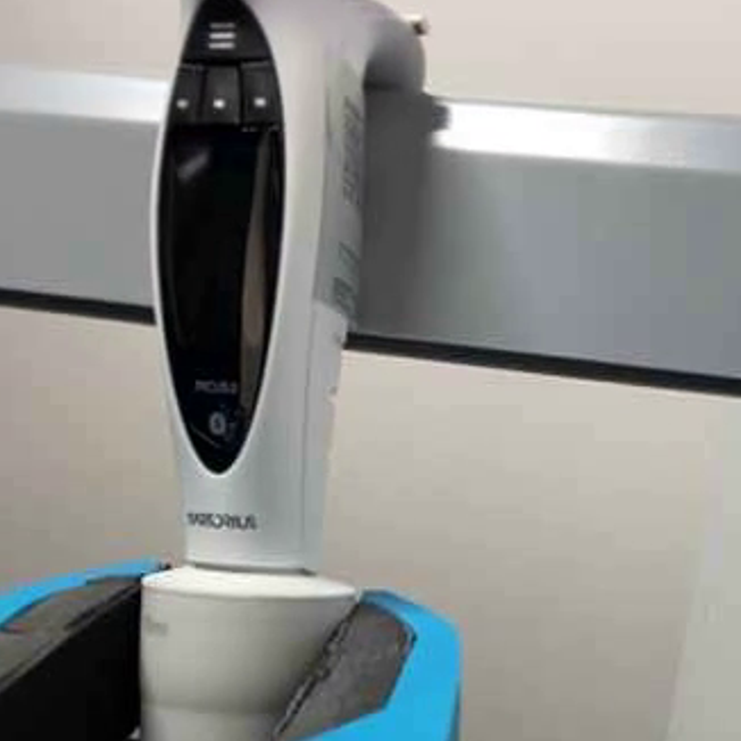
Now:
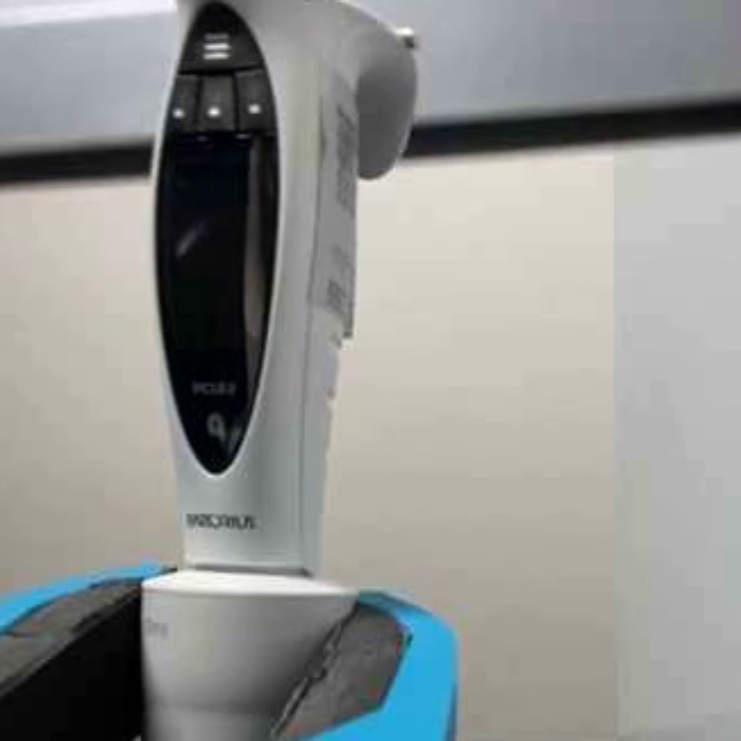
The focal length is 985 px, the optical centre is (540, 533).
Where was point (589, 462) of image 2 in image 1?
[669, 492]
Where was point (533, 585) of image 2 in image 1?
[587, 609]
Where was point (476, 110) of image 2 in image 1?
[591, 343]
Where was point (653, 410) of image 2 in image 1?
out of view
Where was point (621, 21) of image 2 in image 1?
out of view
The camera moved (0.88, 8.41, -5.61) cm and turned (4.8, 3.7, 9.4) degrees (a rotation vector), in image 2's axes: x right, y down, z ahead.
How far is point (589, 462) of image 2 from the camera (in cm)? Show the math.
Same point in image 1: (669, 492)
Lens distortion: small
With the camera's turn undone = (669, 492) rotated by (-4.8, -3.7, -9.4) degrees = (603, 559)
Shift in y = 559 - 462 = 97 px
Pixels from centre = 559 - 533 = 26 px
Depth = (focal length × move down - pixels from centre × move ahead) / shift = (985 × 8.41 - 26 × (-5.61)) / 97 = (8283.85 - (-145.86)) / 97 = 8429.71 / 97 = 86.9 cm
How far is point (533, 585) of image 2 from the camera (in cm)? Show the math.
Same point in image 1: (587, 609)
Lens distortion: small
With the camera's turn undone = (587, 609) rotated by (-4.8, -3.7, -9.4) degrees = (542, 689)
Shift in y = 689 - 585 = 104 px
Pixels from centre = 689 - 533 = 156 px
Depth = (focal length × move down - pixels from centre × move ahead) / shift = (985 × 8.41 - 156 × (-5.61)) / 104 = (8283.85 - (-875.16)) / 104 = 9159.01 / 104 = 88.1 cm
